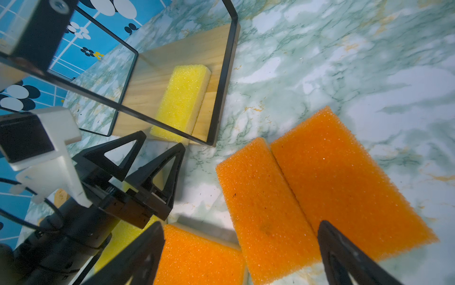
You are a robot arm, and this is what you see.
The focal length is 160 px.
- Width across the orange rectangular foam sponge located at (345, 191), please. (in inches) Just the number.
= 2.7
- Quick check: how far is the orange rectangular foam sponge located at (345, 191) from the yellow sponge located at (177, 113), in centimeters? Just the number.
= 21.8
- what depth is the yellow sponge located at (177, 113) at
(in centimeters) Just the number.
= 23.3
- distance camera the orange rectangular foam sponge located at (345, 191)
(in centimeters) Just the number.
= 13.0
